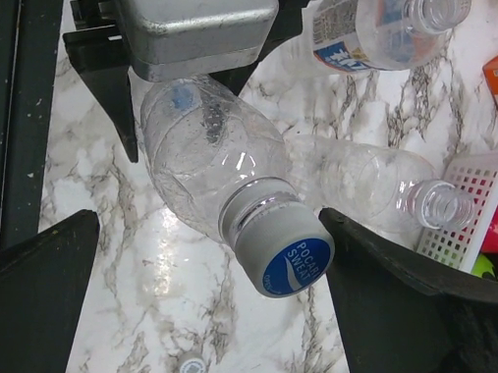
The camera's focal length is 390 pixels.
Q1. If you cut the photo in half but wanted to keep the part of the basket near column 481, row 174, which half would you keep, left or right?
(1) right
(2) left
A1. (1)

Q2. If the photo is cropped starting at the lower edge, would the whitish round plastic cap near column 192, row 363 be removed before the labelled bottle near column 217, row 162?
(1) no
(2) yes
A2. (2)

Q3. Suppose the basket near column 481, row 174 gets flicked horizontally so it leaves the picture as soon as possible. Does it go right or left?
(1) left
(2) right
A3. (2)

